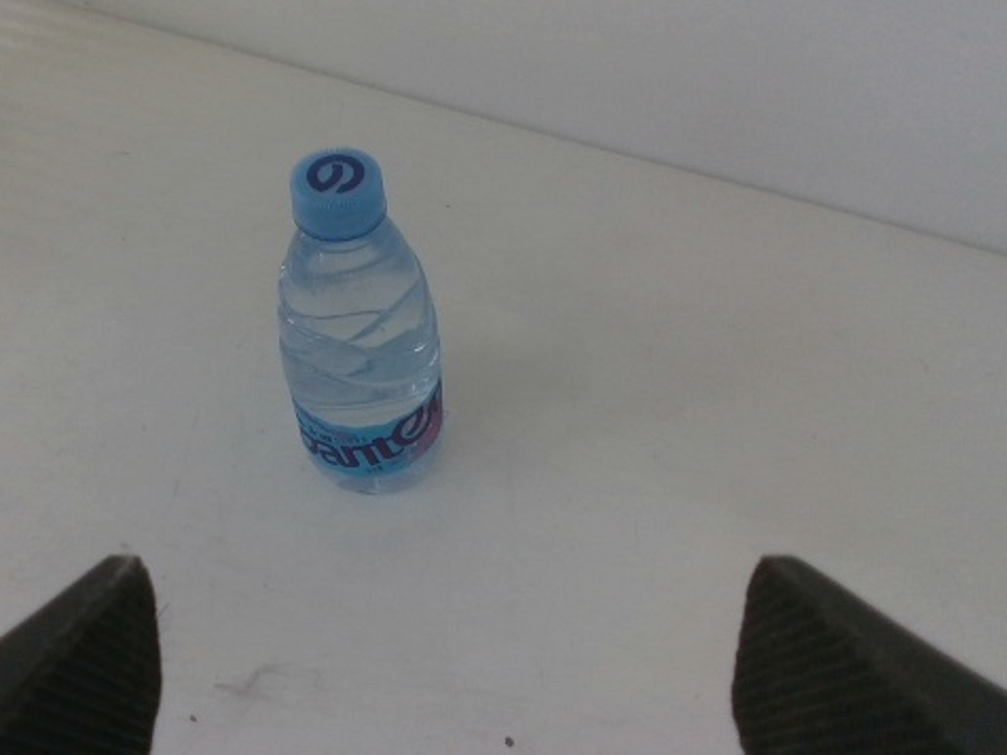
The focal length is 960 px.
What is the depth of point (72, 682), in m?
0.09
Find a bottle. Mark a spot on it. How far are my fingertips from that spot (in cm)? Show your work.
Where the fingertips would meet: at (448, 627), depth ~ 11.9 cm
Bottle: at (356, 301), depth ~ 33.5 cm
Forward = object depth - fingertip depth = 33.5 - 11.9 = 21.6 cm
Right of the fingertips ~ -2.0 cm
Down from the fingertips ~ -5.6 cm
Distance = sqrt(forward**2 + right**2 + down**2) = sqrt(21.6**2 + (-2.0)**2 + (-5.6)**2) = 22.4 cm
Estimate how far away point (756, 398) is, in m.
0.47
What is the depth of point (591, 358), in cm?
48.6
